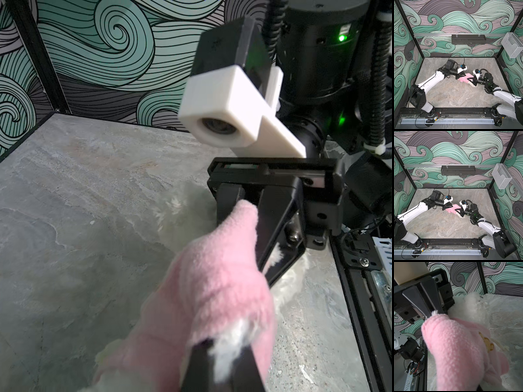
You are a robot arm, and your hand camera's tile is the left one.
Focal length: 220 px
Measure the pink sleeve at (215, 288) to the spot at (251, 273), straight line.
1.7 cm
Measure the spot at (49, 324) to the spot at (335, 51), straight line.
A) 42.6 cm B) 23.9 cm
A) 42.6 cm
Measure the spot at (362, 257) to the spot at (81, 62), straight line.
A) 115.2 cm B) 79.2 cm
B) 79.2 cm
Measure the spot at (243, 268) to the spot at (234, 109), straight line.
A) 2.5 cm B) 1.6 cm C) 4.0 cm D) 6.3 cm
D) 6.3 cm
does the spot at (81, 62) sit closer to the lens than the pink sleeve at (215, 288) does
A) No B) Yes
A) No
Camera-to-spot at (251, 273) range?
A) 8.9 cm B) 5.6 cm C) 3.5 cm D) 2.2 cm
A) 8.9 cm
